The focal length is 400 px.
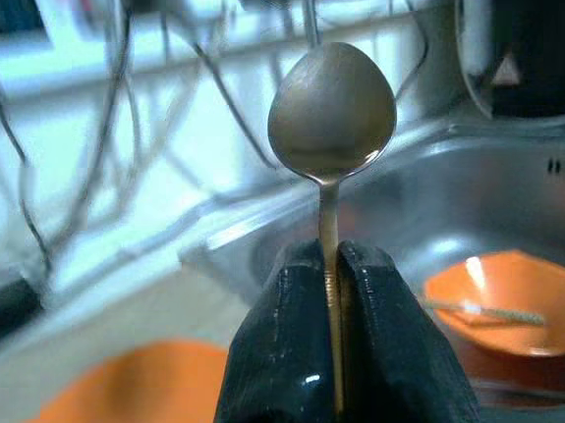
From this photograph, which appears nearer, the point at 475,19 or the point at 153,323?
the point at 153,323

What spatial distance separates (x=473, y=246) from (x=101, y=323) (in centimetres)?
53.7

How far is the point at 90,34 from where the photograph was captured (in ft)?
1.28

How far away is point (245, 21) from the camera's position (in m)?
0.47

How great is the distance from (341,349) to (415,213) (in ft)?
1.91

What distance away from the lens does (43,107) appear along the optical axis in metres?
0.39

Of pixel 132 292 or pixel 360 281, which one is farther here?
pixel 132 292

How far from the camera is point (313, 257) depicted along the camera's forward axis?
85mm

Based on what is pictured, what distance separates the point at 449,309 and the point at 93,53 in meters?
0.49

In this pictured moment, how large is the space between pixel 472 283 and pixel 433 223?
0.14 m

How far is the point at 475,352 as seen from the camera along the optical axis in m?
0.45

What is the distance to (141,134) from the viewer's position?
46.4 centimetres

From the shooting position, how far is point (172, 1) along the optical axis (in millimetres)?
413

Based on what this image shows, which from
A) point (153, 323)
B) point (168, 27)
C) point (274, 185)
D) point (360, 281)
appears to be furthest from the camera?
point (274, 185)

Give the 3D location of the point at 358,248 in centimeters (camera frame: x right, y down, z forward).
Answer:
(1.7, 0.8, 8.8)

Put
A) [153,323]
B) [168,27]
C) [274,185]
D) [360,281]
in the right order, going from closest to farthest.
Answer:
1. [360,281]
2. [153,323]
3. [168,27]
4. [274,185]

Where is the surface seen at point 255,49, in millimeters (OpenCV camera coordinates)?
(-35, -213, 524)

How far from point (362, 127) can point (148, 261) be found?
0.36 m

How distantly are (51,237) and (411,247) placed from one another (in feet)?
1.60

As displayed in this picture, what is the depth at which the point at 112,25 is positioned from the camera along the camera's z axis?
399 millimetres

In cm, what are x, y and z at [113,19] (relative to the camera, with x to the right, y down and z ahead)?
(-16.8, -19.1, 39.8)

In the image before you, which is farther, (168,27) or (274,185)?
(274,185)

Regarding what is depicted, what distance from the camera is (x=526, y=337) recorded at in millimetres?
440
